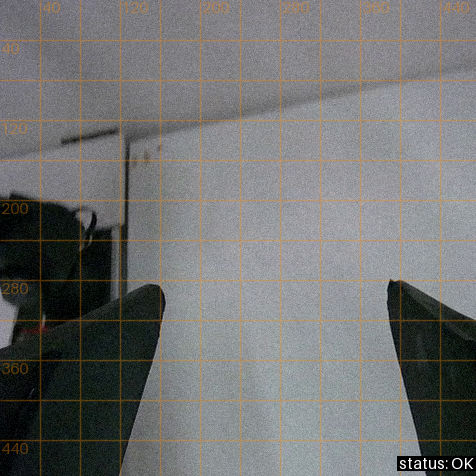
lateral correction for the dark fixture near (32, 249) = left
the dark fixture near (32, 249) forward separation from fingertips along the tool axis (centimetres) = 12.8
